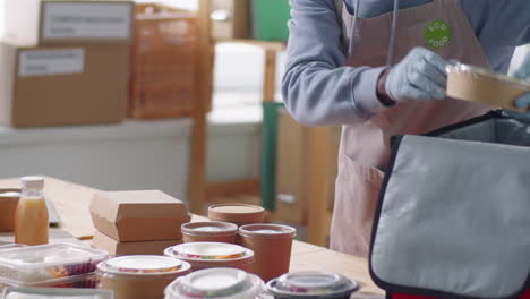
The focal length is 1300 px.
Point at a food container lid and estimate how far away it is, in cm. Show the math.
Location: (143, 265)
Endpoints: (97, 265), (189, 265)
Size in the image = 189 - 97 = 92 px
Physical size ≈ 15.6 cm
Distance = focal length * physical size / size in the image = 1300 * 15.6 / 92 = 220.4 cm
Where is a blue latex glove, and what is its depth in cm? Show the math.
Location: (418, 77)
Endpoints: (385, 87), (446, 63)
Size in the image = sqrt((446 - 385)^2 + (87 - 63)^2) = 66 px
Physical size ≈ 11.8 cm
Distance = focal length * physical size / size in the image = 1300 * 11.8 / 66 = 232.4 cm
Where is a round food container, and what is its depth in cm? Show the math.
Location: (212, 255)
Endpoints: (164, 251), (253, 258)
Size in the image = sqrt((253 - 164)^2 + (258 - 251)^2) = 89 px
Physical size ≈ 15.4 cm
Distance = focal length * physical size / size in the image = 1300 * 15.4 / 89 = 224.9 cm
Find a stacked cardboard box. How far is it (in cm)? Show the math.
Location: (137, 222)
Endpoints: (93, 221), (189, 220)
Size in the image = sqrt((189 - 93)^2 + (221 - 220)^2) = 96 px
Physical size ≈ 18.2 cm
Distance = focal length * physical size / size in the image = 1300 * 18.2 / 96 = 246.5 cm
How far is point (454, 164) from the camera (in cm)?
219.8
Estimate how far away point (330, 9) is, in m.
2.765
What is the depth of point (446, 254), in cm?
215.8
